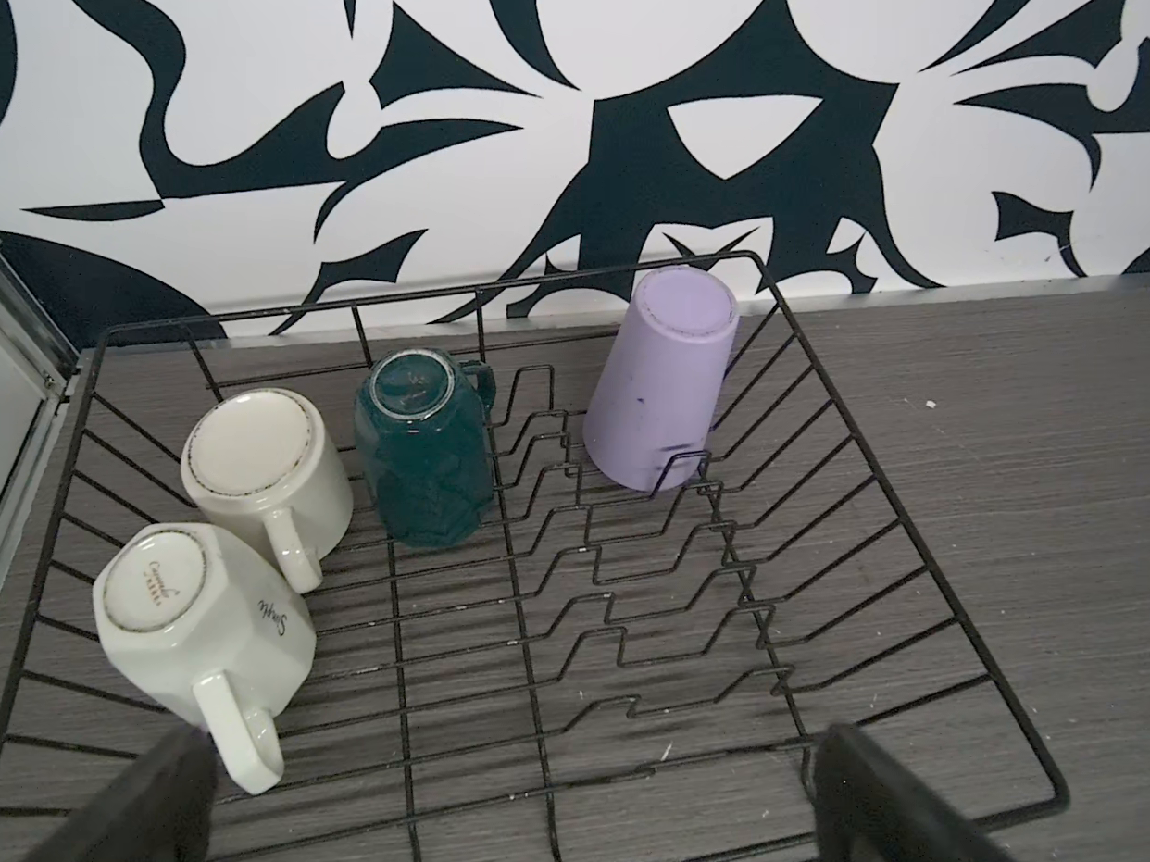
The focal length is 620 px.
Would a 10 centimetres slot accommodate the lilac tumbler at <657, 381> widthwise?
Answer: Yes
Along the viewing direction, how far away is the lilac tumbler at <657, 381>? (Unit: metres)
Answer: 0.376 metres or so.
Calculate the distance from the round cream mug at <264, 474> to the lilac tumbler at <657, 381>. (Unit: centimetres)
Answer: Somewhere around 23.3 centimetres.
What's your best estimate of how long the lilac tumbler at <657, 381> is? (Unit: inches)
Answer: About 5.9 inches, I think.
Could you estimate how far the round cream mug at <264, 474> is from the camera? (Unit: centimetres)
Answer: I'd say 33.9 centimetres.
